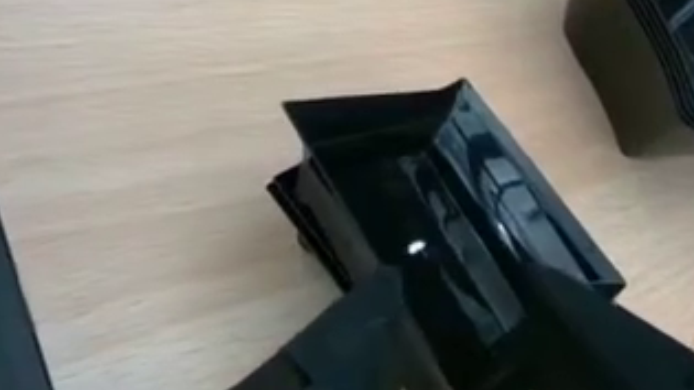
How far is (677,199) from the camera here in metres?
0.225

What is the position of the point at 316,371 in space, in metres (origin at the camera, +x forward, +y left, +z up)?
(0.071, 0.003, -0.017)

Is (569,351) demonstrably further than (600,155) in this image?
No

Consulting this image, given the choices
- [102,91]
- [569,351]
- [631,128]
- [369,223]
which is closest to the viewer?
[569,351]

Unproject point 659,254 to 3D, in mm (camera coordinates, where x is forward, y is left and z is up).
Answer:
(208, -93, -18)

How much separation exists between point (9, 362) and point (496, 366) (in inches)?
2.72

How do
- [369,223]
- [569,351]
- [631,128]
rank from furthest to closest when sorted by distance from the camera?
1. [631,128]
2. [369,223]
3. [569,351]

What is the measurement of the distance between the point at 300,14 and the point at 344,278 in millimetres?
80

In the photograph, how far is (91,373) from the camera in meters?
0.124

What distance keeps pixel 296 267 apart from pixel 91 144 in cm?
4.8

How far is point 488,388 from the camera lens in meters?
0.112

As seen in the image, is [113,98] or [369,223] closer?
[369,223]

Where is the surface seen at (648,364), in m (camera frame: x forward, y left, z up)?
(0.073, -0.031, -0.017)

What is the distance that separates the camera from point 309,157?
0.126 meters

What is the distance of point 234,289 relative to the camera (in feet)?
0.468

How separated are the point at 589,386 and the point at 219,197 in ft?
0.312

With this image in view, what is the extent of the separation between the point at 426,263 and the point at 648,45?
0.113 meters

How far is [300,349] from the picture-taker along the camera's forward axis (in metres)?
0.076

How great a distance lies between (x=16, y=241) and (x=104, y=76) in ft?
0.134

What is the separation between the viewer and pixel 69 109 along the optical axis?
0.474ft

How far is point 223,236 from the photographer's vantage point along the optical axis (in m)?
0.147

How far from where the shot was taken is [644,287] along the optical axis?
0.650 ft
